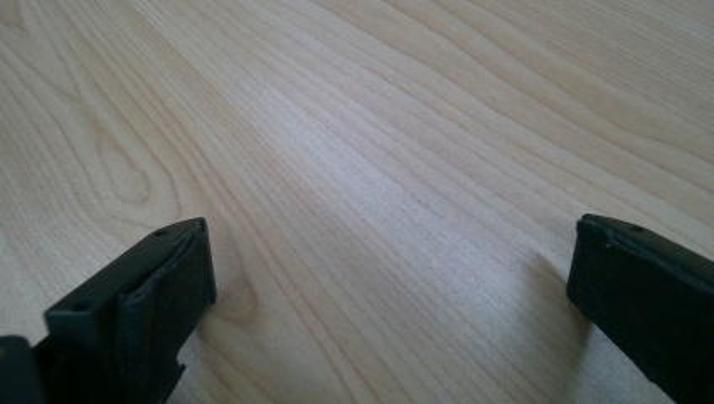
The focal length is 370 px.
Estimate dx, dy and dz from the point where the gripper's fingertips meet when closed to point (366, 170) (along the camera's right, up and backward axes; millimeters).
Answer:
(-6, 16, 0)

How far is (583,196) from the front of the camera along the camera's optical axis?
0.11m

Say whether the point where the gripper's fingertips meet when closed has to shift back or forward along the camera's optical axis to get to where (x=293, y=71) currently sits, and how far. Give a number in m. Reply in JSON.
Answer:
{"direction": "forward", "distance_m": 0.020}

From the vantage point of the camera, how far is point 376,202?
10.8 cm

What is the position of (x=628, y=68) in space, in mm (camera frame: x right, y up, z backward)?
(100, 49, -133)

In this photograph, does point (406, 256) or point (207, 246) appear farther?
point (406, 256)

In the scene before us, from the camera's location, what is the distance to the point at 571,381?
0.282 feet

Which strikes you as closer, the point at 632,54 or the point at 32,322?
the point at 32,322

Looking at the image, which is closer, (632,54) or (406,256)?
(406,256)

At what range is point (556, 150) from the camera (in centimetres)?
11.6

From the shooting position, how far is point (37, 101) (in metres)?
0.13

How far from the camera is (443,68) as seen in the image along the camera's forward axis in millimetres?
133

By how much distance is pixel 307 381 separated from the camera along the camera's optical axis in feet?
0.28

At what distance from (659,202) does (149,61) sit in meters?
0.18

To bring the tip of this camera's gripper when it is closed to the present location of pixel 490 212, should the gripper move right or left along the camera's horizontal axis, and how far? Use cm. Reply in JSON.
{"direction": "right", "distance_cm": 3.0}

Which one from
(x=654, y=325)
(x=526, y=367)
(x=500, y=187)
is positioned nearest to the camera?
(x=654, y=325)

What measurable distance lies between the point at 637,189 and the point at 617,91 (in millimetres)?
40

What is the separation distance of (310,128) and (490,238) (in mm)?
65

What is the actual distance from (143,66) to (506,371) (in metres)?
0.15

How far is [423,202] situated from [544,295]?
40mm

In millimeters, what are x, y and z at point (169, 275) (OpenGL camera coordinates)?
(-33, -13, -64)

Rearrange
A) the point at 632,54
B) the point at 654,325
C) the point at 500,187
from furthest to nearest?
the point at 632,54 > the point at 500,187 > the point at 654,325

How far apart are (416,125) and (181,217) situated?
3.07 inches

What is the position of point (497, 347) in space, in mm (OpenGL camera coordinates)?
(35, -36, -89)

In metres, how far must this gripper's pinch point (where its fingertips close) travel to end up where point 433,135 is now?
0.03

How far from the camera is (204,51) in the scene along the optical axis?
137mm

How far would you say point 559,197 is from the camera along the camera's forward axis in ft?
0.35
